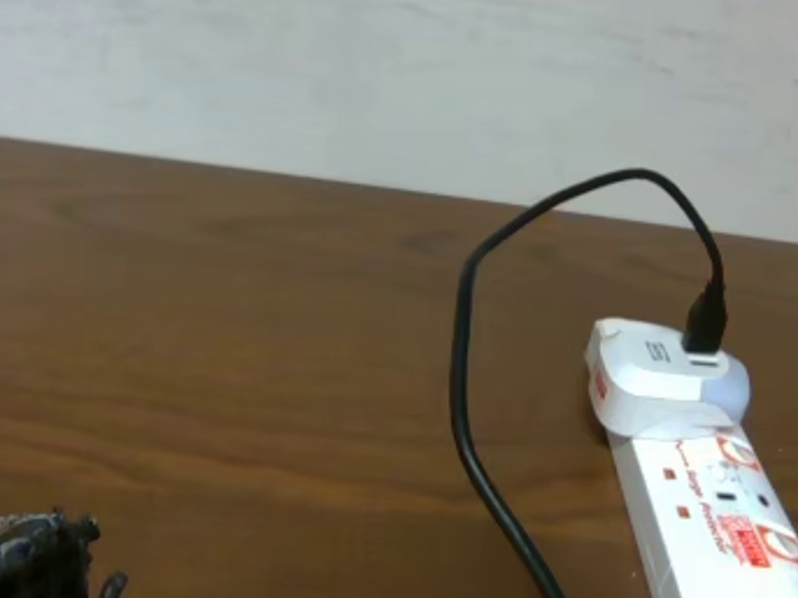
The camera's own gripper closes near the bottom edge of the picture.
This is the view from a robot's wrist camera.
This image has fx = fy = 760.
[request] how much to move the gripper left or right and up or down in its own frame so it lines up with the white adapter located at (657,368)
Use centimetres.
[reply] Right by 9.2 cm / down by 9.4 cm
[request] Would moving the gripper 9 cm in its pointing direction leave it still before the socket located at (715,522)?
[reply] Yes
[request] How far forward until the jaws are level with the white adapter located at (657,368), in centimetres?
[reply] 22.6 cm
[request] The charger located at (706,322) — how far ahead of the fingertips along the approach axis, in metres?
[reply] 0.240 m
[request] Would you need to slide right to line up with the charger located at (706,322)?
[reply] Yes
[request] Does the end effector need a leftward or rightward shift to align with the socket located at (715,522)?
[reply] Right
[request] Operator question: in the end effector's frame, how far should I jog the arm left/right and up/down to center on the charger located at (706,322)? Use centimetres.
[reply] Right by 11.6 cm / down by 7.8 cm
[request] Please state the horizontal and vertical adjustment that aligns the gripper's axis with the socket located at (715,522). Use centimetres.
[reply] Right by 10.4 cm / down by 13.0 cm
